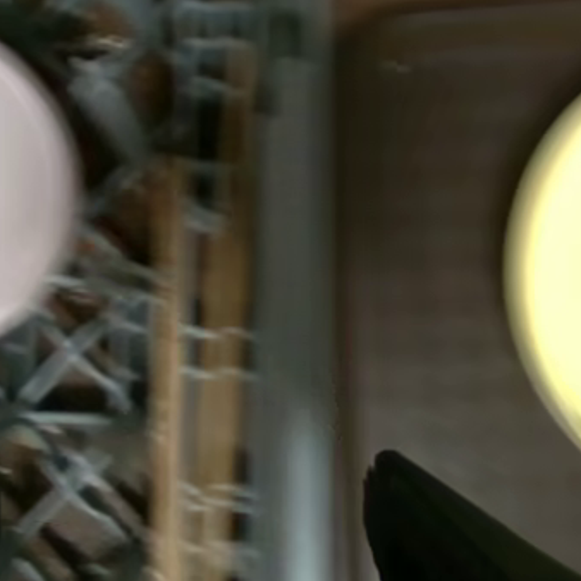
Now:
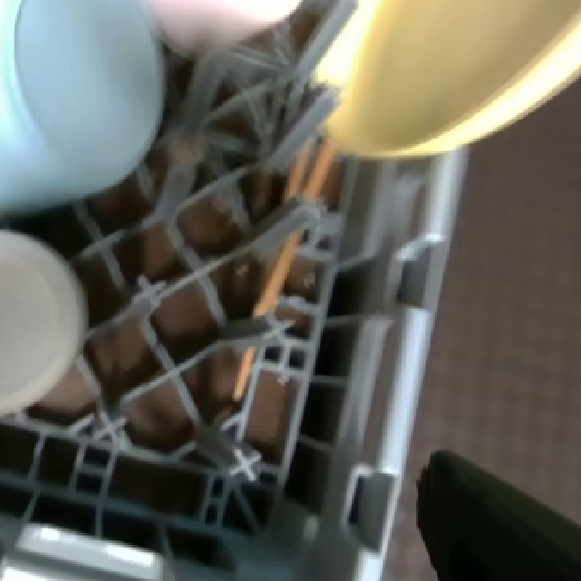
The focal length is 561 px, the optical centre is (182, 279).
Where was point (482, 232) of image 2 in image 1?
[493, 425]
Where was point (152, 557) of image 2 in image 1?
out of view
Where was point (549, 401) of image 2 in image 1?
out of view
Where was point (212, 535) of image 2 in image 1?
out of view
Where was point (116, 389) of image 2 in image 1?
out of view
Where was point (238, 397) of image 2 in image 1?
out of view
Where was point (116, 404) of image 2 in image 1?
out of view
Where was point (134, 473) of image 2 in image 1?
out of view
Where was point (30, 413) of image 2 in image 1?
out of view
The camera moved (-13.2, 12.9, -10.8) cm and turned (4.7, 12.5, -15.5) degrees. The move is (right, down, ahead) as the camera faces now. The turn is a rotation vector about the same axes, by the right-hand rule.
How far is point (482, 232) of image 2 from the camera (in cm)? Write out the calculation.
Match in image 1: (493, 425)
Lens distortion: small
With the camera's turn undone = (493, 425) rotated by (-4.7, -12.5, 15.5) degrees = (304, 519)
Shift in y = 519 - 232 = 287 px
Pixels from centre = 519 - 279 = 240 px
Depth = (focal length * move down - pixels from centre * move ahead) / shift = (561 * 12.9 - 240 * (-10.8)) / 287 = (7236.9 - (-2592)) / 287 = 9828.9 / 287 = 34.2 cm
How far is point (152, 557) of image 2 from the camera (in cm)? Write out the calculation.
Match in image 1: out of view, so can't triangulate
Estimated depth: about 22.4 cm
